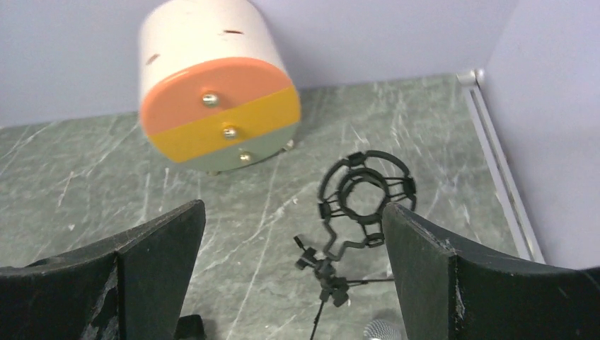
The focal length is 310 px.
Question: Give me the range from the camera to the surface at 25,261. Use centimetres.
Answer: The surface at 25,261 sits about 56.7 centimetres away.

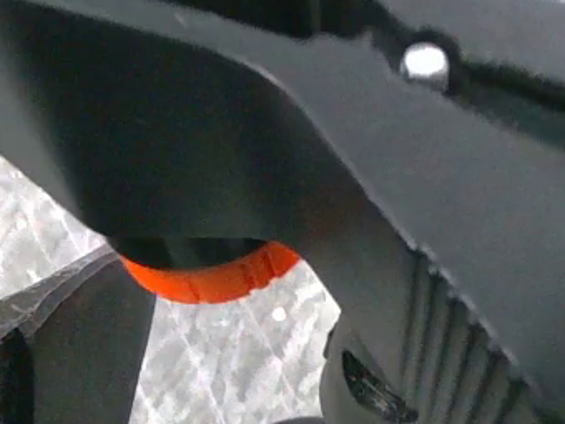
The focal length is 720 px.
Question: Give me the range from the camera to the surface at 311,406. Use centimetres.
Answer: The surface at 311,406 sits about 35.4 centimetres away.

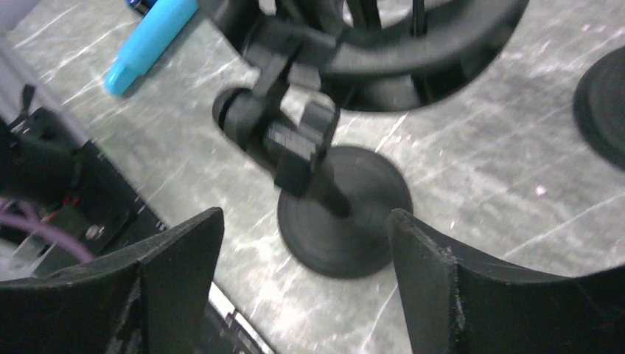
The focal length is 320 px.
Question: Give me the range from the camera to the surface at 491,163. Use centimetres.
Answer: The surface at 491,163 sits about 24.9 centimetres away.

